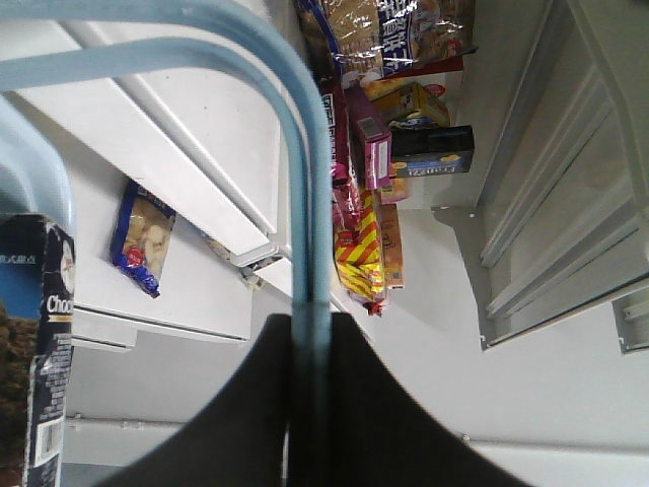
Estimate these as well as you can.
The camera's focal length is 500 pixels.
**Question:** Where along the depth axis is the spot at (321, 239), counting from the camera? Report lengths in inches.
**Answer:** 4.2 inches.

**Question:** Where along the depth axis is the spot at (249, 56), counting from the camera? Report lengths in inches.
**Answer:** 4.3 inches.

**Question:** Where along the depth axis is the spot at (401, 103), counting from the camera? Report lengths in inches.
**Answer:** 27.4 inches.

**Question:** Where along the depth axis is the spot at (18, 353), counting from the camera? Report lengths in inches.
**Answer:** 7.4 inches.

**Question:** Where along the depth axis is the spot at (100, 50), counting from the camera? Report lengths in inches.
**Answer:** 6.1 inches.

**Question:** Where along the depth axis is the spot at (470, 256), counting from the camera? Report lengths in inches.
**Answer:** 47.6 inches.

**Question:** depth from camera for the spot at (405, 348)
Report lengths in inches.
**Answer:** 48.9 inches.

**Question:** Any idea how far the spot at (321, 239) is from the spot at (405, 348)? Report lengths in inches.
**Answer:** 47.1 inches.

